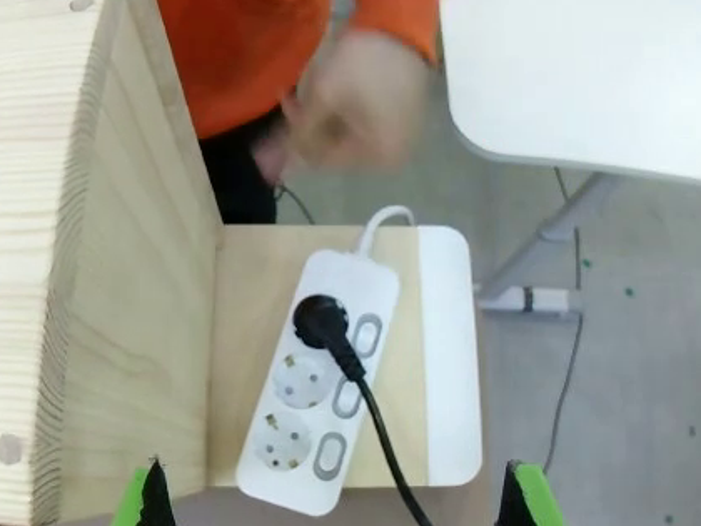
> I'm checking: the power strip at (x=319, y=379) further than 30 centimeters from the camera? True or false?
true
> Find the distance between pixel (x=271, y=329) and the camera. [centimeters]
approximately 43.8 centimeters
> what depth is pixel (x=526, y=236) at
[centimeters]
approximately 153.0 centimeters
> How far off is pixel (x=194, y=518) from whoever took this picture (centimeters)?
approximately 43.3 centimeters
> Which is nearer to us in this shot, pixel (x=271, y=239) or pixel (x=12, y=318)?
pixel (x=12, y=318)
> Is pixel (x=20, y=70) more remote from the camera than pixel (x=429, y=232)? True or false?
false
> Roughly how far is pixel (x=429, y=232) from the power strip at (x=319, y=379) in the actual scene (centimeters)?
approximately 15.7 centimeters
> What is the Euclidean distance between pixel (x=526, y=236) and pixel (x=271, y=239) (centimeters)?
approximately 118.8 centimeters
